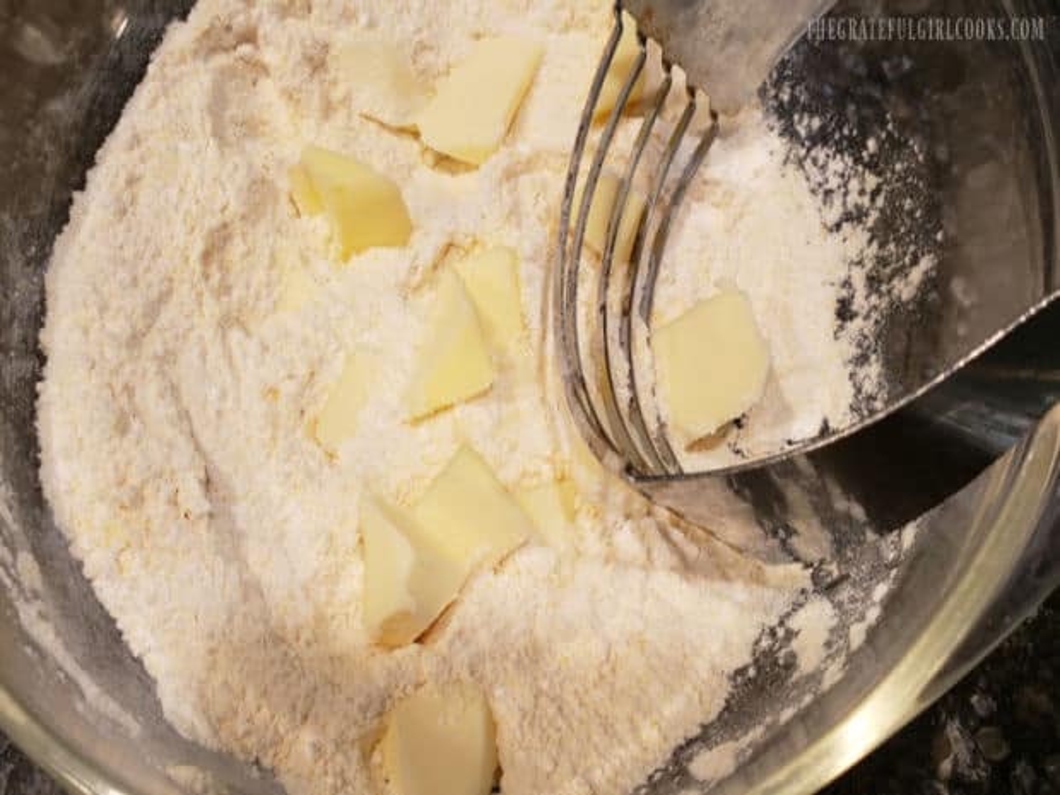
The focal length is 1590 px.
<question>The pale yellow butter chunk at (x=712, y=365): how wide? [millimeters] Roughly is fine. Leave out the unit.</question>
<answer>22</answer>
